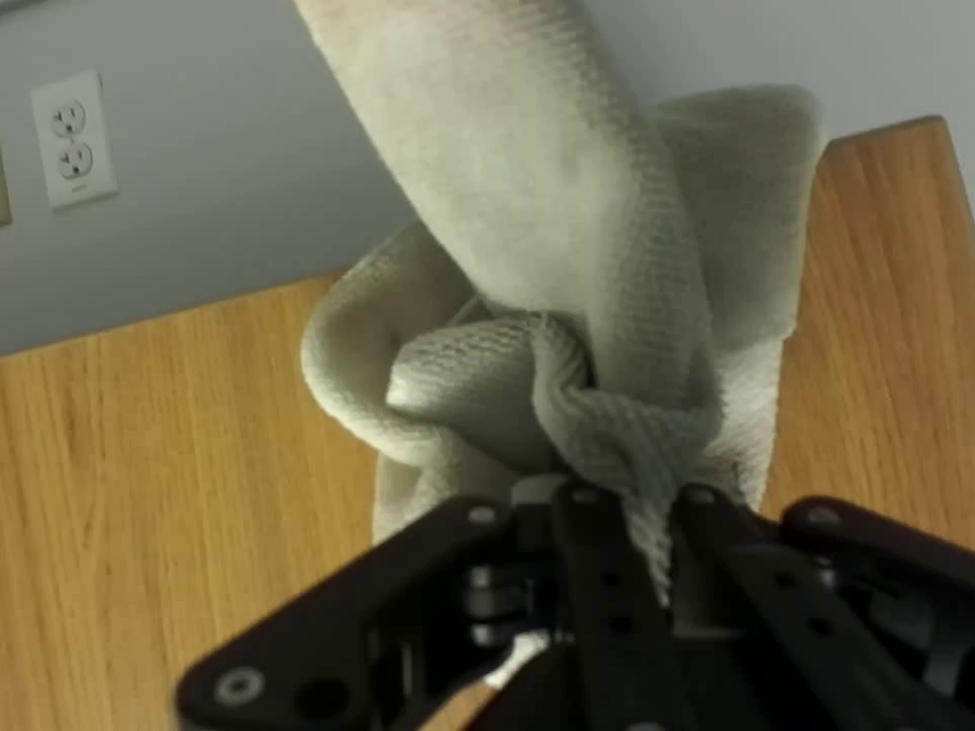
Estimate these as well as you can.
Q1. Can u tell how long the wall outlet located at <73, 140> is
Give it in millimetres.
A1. Somewhere around 118 millimetres.

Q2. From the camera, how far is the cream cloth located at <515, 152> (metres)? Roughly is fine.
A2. It's about 0.15 metres away.

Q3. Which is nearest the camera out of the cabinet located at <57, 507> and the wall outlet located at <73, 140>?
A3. the cabinet

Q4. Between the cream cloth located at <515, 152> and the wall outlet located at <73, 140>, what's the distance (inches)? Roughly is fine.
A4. Just about 26 inches.

